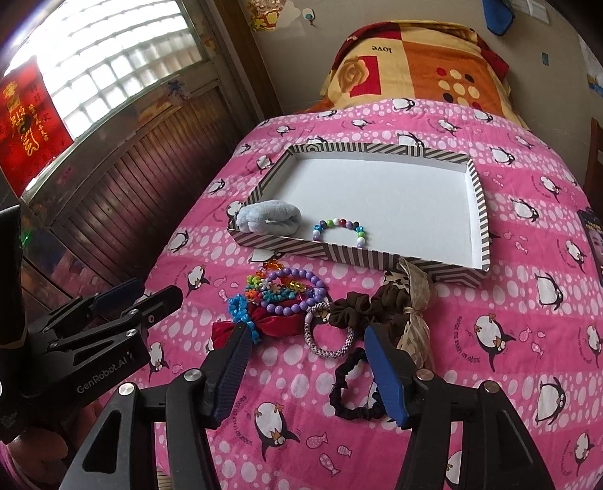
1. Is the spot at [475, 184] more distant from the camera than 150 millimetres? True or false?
true
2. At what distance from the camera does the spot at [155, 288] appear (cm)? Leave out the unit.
34.7
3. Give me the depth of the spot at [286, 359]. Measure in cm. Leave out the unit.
22.0
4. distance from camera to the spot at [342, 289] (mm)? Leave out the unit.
256
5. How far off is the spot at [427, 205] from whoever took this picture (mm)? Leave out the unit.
298
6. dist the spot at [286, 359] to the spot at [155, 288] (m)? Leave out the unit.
0.269
